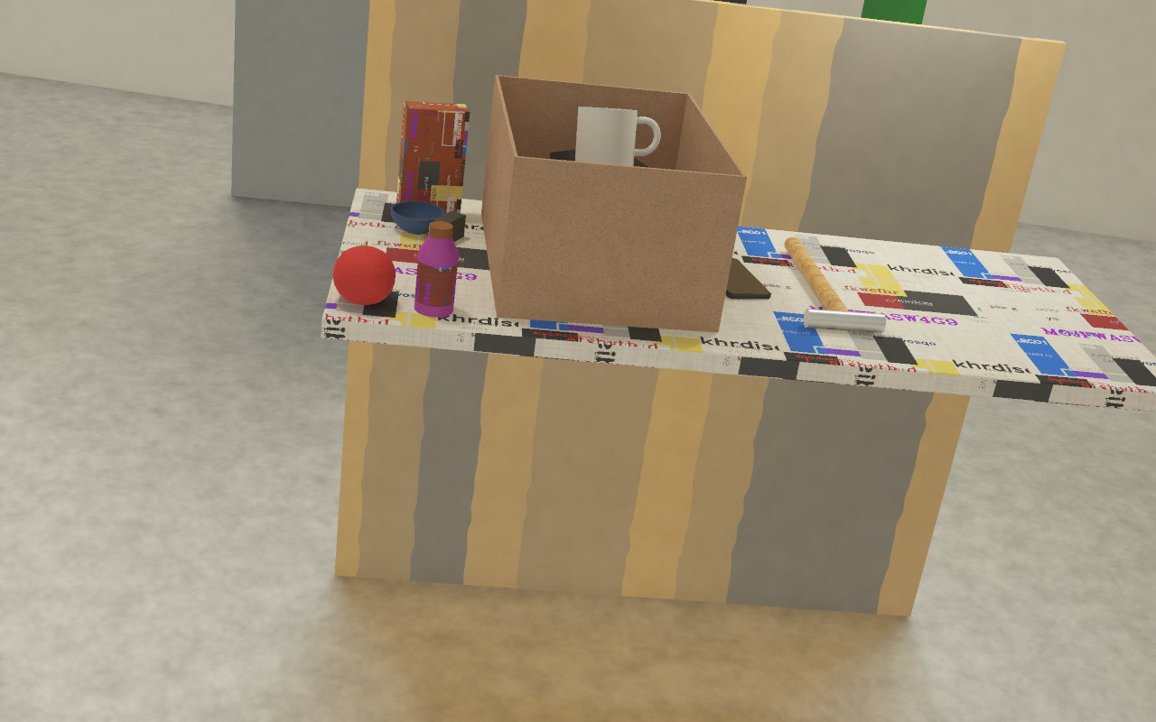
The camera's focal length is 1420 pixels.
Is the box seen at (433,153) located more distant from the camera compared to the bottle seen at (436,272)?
Yes.
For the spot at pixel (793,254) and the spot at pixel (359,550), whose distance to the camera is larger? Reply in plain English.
Probably the spot at pixel (359,550).
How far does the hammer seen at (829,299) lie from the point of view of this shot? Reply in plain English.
The depth is 2.01 meters.
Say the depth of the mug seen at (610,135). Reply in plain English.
About 1.99 meters from the camera.
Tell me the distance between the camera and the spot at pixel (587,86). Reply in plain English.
2.14 meters from the camera.
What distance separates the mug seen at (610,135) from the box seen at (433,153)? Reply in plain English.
Estimated: 0.29 meters.
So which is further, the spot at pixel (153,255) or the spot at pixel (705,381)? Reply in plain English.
That would be the spot at pixel (153,255).
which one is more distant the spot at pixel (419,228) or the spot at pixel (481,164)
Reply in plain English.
Farther: the spot at pixel (481,164)
